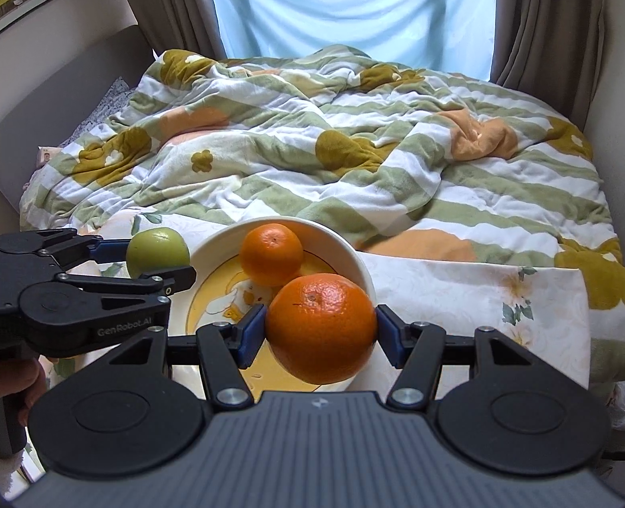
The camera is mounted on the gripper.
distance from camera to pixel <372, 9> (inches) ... 36.8
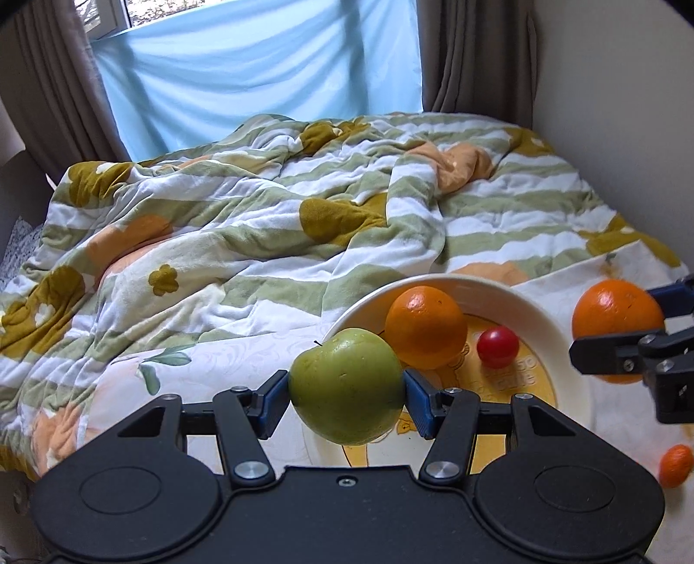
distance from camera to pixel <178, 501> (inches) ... 1.8
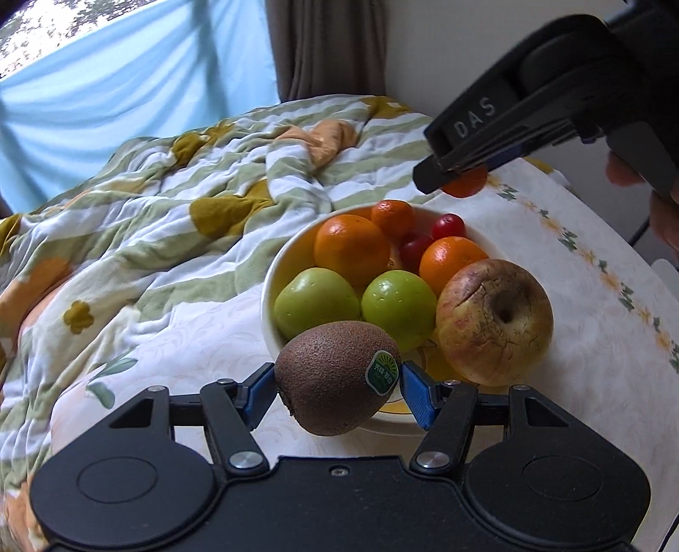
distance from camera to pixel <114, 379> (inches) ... 8.4
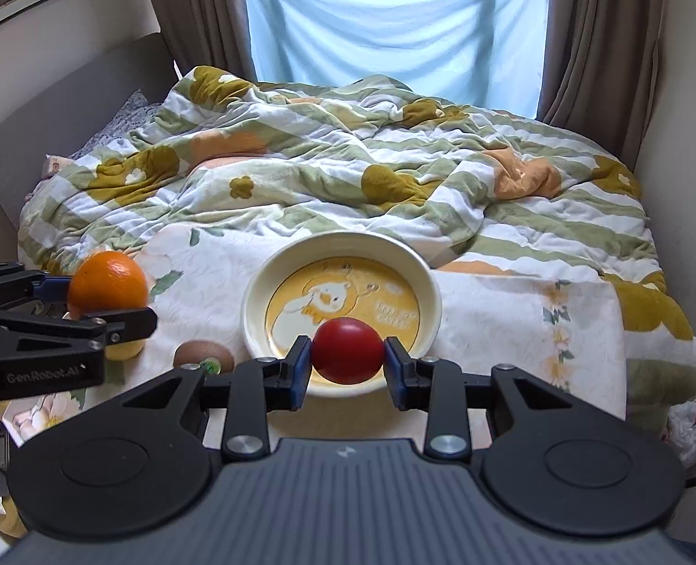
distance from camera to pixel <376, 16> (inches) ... 43.7
